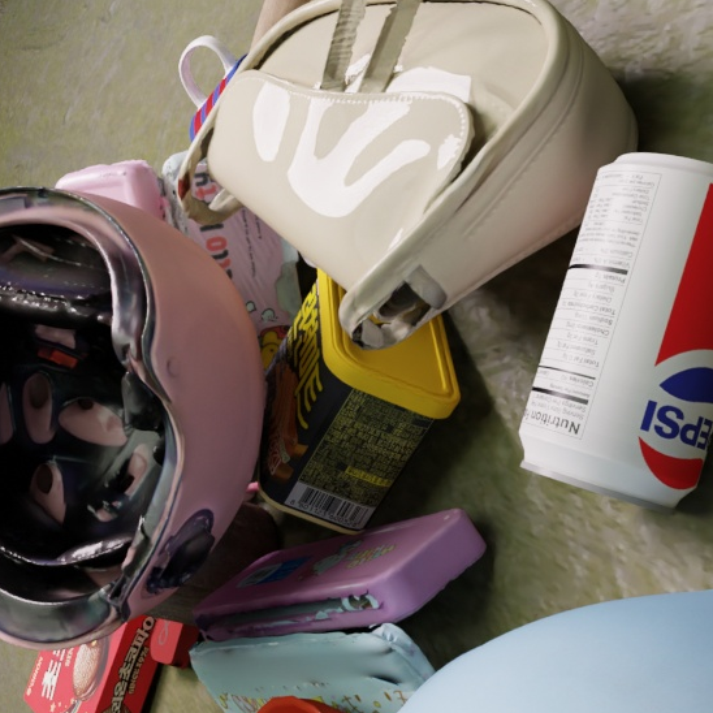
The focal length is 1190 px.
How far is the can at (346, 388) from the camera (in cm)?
66.4
